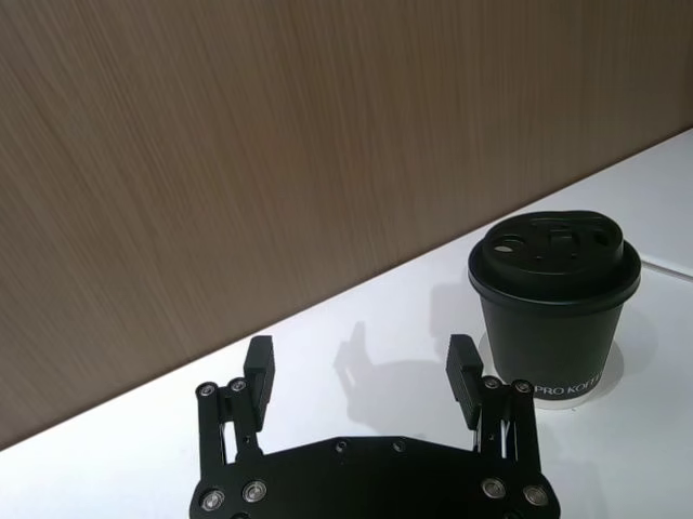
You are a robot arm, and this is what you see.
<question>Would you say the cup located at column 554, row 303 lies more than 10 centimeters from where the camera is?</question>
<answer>Yes</answer>
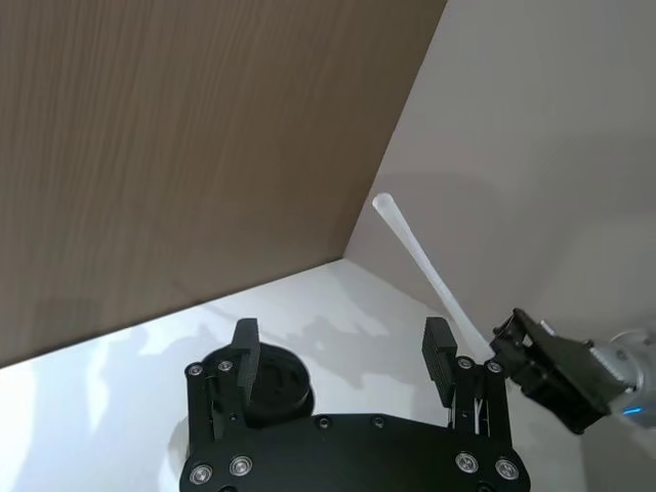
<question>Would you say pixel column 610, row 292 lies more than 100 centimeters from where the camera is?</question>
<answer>No</answer>
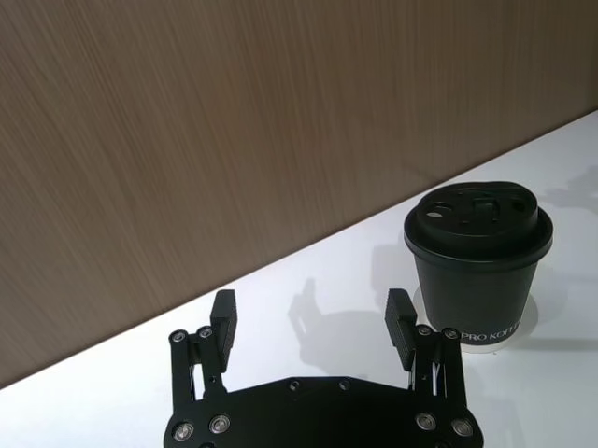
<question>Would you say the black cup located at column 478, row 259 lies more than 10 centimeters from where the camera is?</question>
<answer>Yes</answer>
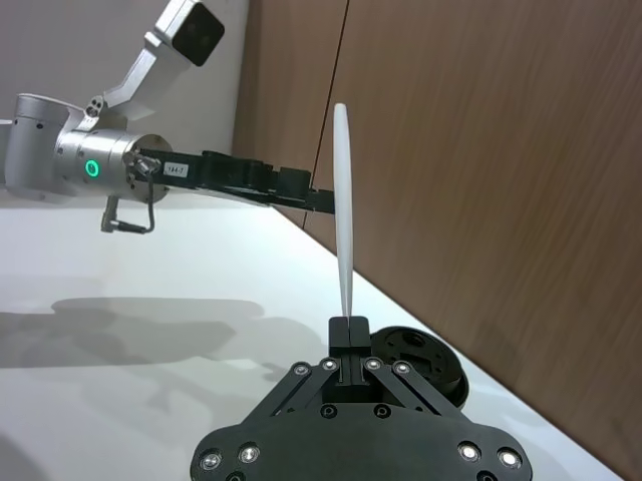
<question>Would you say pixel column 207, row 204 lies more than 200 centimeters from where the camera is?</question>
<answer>No</answer>
